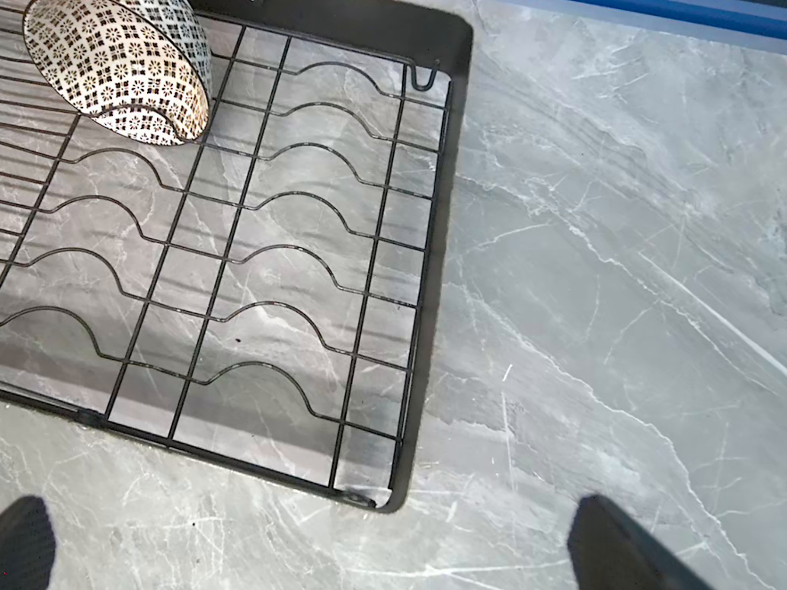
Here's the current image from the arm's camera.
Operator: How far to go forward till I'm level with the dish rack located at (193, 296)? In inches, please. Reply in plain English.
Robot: The approach-axis offset between the TCP and the dish rack located at (193, 296) is 8.4 in.
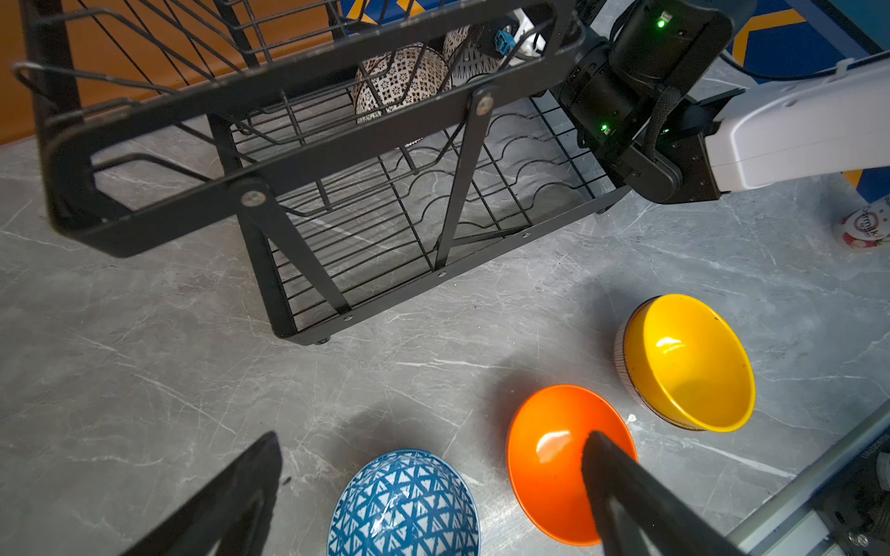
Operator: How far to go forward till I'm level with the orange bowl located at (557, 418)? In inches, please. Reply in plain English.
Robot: The approach-axis offset between the TCP and the orange bowl located at (557, 418) is 5.6 in.
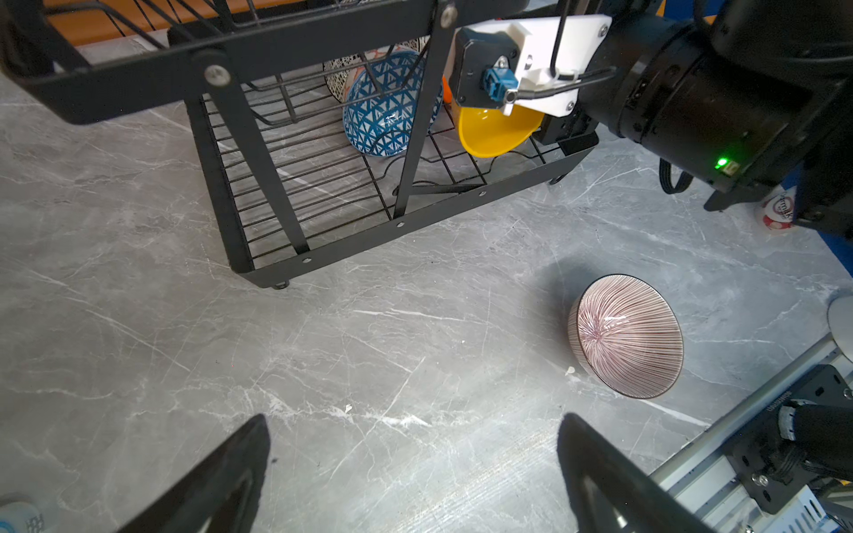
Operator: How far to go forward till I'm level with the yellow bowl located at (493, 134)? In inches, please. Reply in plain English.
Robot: The approach-axis offset between the TCP and the yellow bowl located at (493, 134) is 10.4 in.
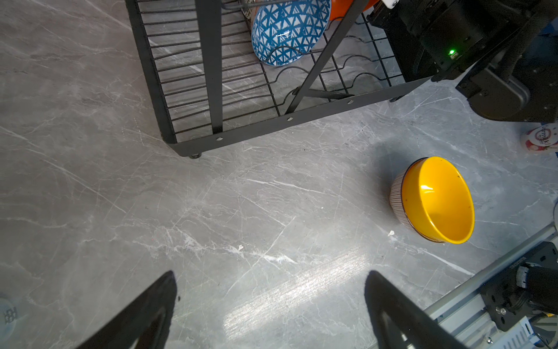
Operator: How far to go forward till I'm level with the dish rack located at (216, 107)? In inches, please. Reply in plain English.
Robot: The approach-axis offset between the TCP and the dish rack located at (216, 107) is 4.7 in.
